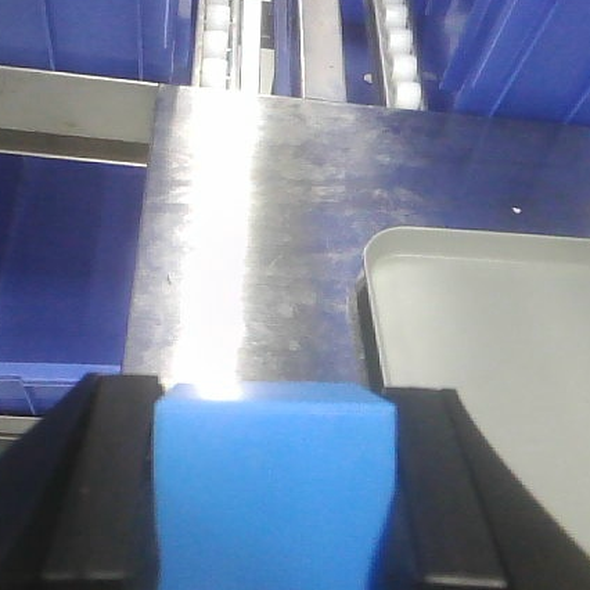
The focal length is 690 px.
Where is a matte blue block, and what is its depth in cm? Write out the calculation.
Location: (274, 474)
Endpoints: (157, 515), (387, 515)
Span in pixels = 387 - 157 = 230 px
Physical span ~ 3.1 cm
Distance = focal length * physical span / span in pixels = 690 * 3.1 / 230 = 9.3 cm
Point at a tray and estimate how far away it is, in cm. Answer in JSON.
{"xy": [569, 342], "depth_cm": 40.1}
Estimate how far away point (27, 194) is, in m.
1.125
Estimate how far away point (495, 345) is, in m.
0.391
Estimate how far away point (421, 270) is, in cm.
41.9
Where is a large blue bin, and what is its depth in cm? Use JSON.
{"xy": [111, 29], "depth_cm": 48.0}
